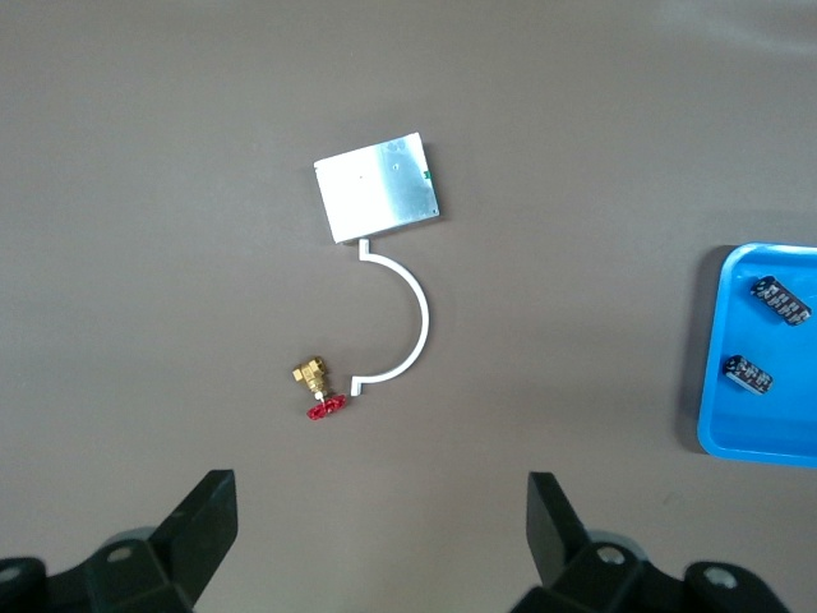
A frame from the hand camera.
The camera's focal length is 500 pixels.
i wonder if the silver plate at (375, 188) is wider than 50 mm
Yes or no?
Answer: yes
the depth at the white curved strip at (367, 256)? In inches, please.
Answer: 24.1
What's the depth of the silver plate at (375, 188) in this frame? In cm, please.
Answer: 58.6
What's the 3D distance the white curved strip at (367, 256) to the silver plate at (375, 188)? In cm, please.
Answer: 8.3
